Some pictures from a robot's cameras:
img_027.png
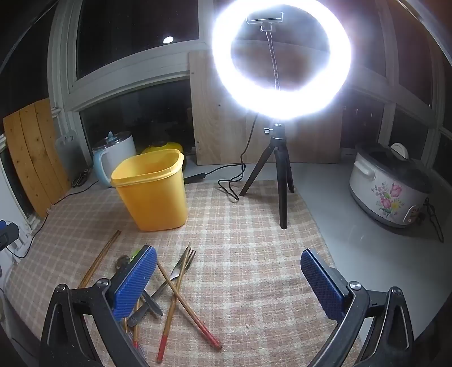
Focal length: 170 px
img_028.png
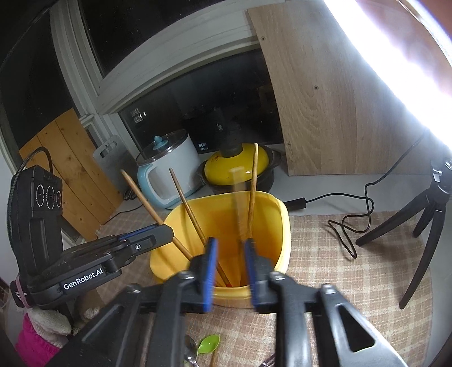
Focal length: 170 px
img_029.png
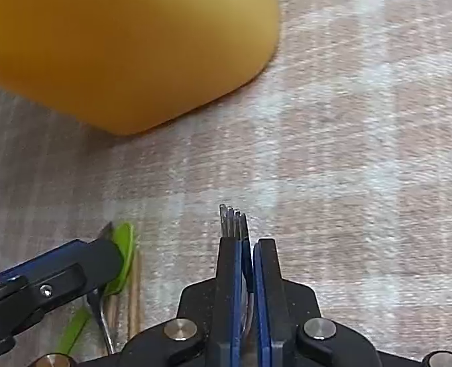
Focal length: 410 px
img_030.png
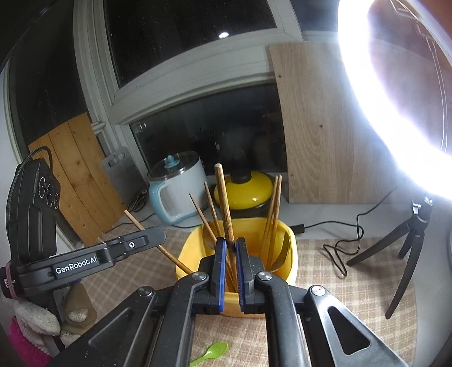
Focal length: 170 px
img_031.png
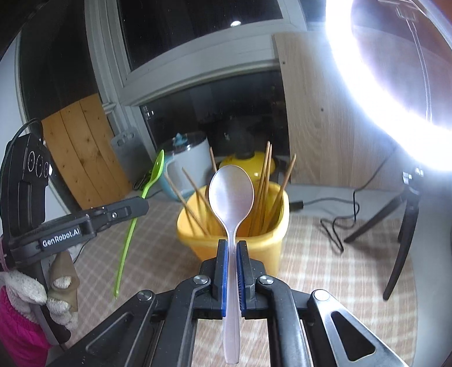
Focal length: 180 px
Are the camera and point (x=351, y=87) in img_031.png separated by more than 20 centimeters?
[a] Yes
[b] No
a
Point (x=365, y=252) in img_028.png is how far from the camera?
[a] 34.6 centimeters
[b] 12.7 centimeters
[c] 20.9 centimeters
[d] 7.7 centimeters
c
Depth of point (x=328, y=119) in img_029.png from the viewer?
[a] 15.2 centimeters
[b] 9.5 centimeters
a
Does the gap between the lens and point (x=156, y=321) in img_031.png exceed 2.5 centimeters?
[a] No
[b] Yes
b
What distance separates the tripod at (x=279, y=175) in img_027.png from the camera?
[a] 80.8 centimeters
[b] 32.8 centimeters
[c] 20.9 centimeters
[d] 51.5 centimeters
b
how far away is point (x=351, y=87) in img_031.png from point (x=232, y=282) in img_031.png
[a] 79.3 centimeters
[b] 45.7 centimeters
b
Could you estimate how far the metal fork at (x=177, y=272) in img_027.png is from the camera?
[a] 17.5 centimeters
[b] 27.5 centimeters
b
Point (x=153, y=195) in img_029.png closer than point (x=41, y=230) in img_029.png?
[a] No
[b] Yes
b
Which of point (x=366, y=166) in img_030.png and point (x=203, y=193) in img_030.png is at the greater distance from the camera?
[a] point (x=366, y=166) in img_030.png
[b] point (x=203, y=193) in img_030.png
b
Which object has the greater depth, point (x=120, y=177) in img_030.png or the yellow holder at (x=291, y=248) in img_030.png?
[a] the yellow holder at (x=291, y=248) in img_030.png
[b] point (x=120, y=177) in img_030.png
b
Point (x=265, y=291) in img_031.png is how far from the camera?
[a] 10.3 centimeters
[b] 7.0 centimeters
b
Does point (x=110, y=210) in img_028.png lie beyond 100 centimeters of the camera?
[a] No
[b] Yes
a
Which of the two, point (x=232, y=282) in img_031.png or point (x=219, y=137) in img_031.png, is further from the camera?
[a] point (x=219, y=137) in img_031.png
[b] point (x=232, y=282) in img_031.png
a
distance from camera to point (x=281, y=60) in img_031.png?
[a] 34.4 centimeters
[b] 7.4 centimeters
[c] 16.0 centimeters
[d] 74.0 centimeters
a
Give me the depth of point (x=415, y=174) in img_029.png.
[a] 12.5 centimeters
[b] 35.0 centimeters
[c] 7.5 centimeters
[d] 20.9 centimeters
a
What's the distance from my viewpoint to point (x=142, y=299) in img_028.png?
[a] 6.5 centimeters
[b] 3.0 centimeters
a
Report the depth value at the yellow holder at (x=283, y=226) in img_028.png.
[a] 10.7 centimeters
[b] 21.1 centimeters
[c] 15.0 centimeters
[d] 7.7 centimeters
c
